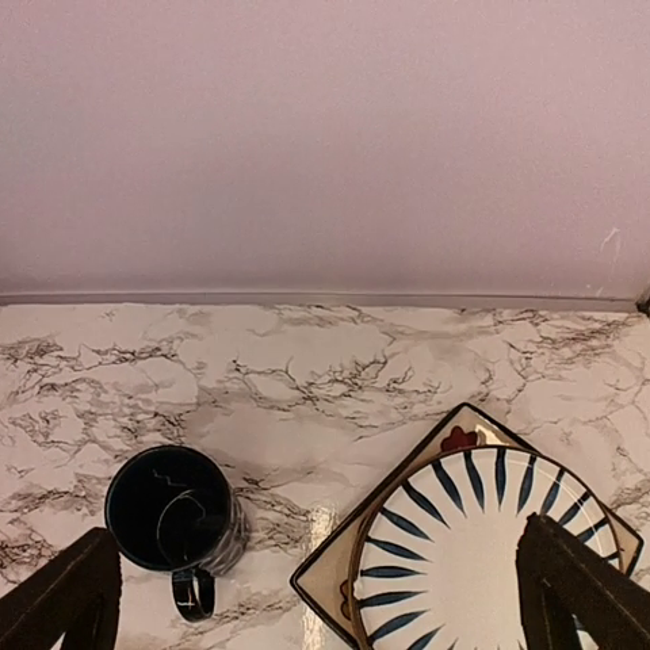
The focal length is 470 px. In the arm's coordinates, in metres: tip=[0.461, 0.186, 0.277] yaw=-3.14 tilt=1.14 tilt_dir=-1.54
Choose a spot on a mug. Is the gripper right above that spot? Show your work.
Mug: at (176, 520)
Where the gripper would land: (334, 615)
Offset right in the image ≈ -0.128 m
Offset up in the image ≈ 0.076 m
Image right, in the arm's axes = (cos(yaw), sin(yaw)) = (cos(-3.14), sin(-3.14)) = (-1.000, -0.002)
Image up, in the arm's axes = (-sin(yaw), cos(yaw)) = (0.002, -1.000)
Move = offset right × image right + offset up × image up = -0.128 × (-1.000, -0.002) + 0.076 × (0.002, -1.000) = (0.128, -0.076) m
New position = tip + move = (0.461, 0.186) + (0.128, -0.076) = (0.589, 0.110) m
Distance to move = √(0.128² + (-0.076)²) = 0.149 m
Lined up (within 0.02 m)? 0.149 ≥ 0.02, so no
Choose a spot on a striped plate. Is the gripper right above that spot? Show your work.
Striped plate: at (435, 585)
Where the gripper would land: (334, 615)
Offset right in the image ≈ 0.071 m
Offset up in the image ≈ 0.017 m
Image right, in the arm's axes = (cos(yaw), sin(yaw)) = (cos(-3.14), sin(-3.14)) = (-1.000, -0.002)
Image up, in the arm's axes = (-sin(yaw), cos(yaw)) = (0.002, -1.000)
Move = offset right × image right + offset up × image up = 0.071 × (-1.000, -0.002) + 0.017 × (0.002, -1.000) = (-0.071, -0.017) m
New position = tip + move = (0.461, 0.186) + (-0.071, -0.017) = (0.390, 0.169) m
Distance to move = √((-0.071)² + (-0.017)²) = 0.073 m
Lined up (within 0.02 m)? 0.073 ≥ 0.02, so no
